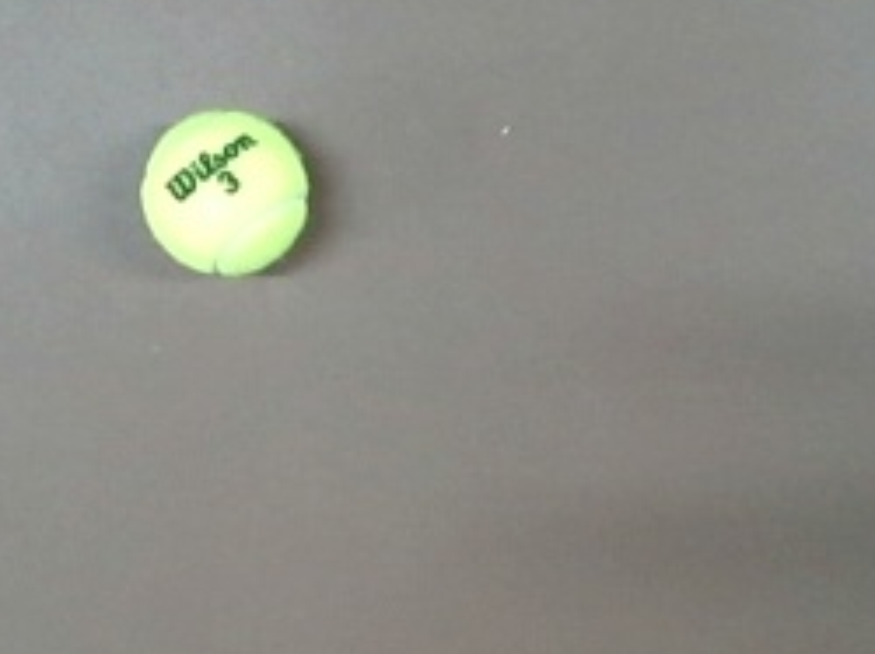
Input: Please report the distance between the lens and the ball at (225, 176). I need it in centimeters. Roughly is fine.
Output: About 54 centimeters.
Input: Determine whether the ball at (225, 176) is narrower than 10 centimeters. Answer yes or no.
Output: Yes.
